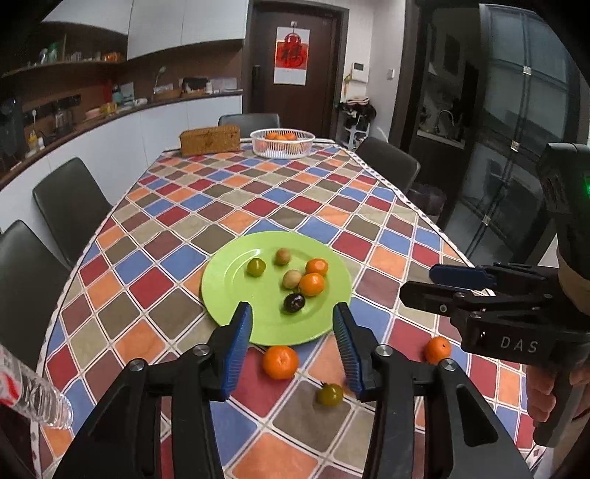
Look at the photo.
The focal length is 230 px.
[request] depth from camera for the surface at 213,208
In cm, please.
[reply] 51.3 cm
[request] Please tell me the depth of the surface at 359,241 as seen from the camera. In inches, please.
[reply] 17.7 in
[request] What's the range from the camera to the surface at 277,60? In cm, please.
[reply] 170.2 cm
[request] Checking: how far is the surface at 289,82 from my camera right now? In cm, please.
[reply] 189.0 cm
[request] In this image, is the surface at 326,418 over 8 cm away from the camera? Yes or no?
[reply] Yes
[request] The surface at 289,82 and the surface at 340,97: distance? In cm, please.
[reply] 55.7 cm
